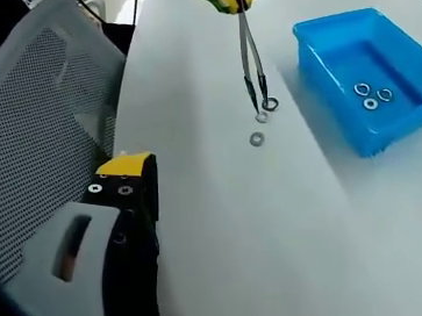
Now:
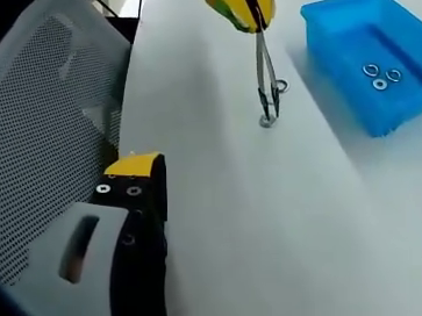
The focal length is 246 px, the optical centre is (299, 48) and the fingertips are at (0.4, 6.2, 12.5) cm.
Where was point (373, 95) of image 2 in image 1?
[364, 115]
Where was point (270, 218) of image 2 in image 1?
[259, 232]
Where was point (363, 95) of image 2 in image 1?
[353, 115]
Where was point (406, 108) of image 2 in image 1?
[396, 128]
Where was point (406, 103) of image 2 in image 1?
[396, 124]
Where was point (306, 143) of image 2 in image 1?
[295, 161]
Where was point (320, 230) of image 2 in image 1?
[308, 246]
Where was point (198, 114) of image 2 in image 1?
[189, 127]
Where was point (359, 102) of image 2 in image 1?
[349, 122]
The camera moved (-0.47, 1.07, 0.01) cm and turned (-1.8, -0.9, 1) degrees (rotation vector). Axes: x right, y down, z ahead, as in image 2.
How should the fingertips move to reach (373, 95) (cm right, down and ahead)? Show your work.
In image 1: (364, 115)
Lens distortion: too large to triangulate
Depth ~ 18.5 cm
Right of the camera ~ 5.8 cm
Down from the camera ~ 3.7 cm
Offset = (right, down, depth) - fingertips = (5.8, 3.7, 18.5) - (0.4, 6.2, 12.5) = (5.4, -2.5, 6.0) cm
If I closed now, would that point be between the fingertips? no
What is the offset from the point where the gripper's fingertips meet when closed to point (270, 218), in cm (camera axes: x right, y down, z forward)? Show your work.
In image 1: (259, 232)
Lens distortion: too large to triangulate
Depth ~ 15.2 cm
Right of the camera ~ -2.2 cm
Down from the camera ~ 12.9 cm
Offset = (right, down, depth) - fingertips = (-2.2, 12.9, 15.2) - (0.4, 6.2, 12.5) = (-2.6, 6.7, 2.7) cm
If I closed now, would that point be between the fingertips? no
